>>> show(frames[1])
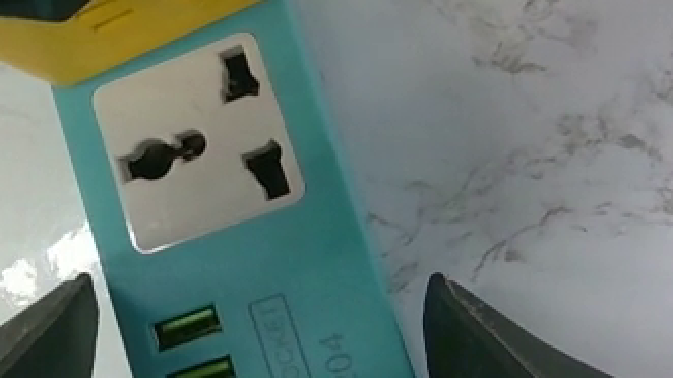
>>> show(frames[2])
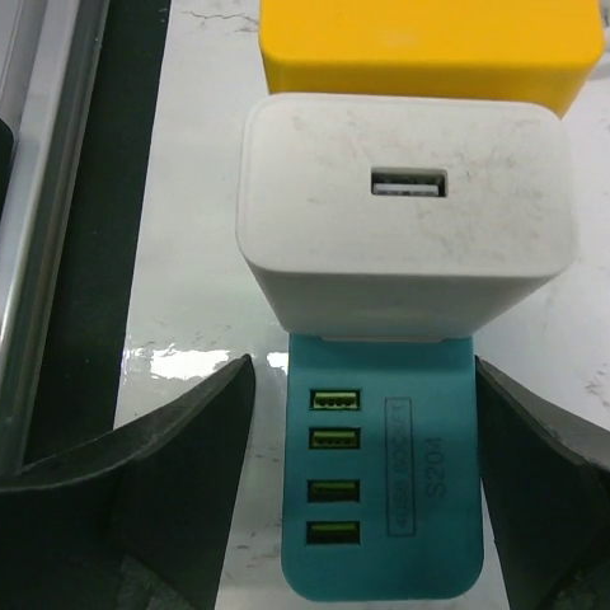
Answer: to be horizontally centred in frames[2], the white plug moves left.
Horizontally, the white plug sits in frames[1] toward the left.
